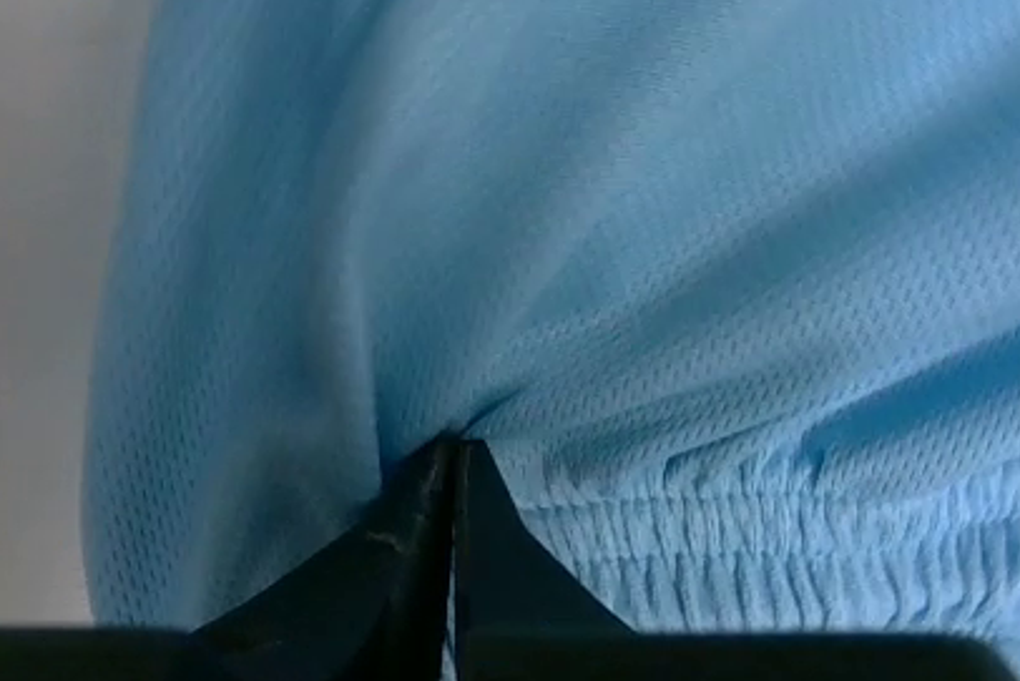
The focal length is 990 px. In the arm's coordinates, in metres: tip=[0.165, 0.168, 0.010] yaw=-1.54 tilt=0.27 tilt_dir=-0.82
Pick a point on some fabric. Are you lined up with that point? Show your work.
Fabric: at (747, 126)
Spot straight below the gripper: (449, 442)
Offset right in the picture ≈ 0.041 m
Offset up in the picture ≈ 0.050 m
Picture right, in the arm's axes = (cos(yaw), sin(yaw)) = (cos(-1.54), sin(-1.54)) = (0.031, -1.000)
Picture up, in the arm's axes = (-sin(yaw), cos(yaw)) = (1.000, 0.031)
Move = offset right · picture right + offset up · picture up = 0.041 · (0.031, -1.000) + 0.050 · (1.000, 0.031) = (0.051, -0.039) m
Target = tip + move = (0.165, 0.168) + (0.051, -0.039) = (0.216, 0.129) m
Length of the move = √(0.051² + (-0.039)²) = 0.064 m
Lined up (within 0.02 m)? 0.064 ≥ 0.02, so no
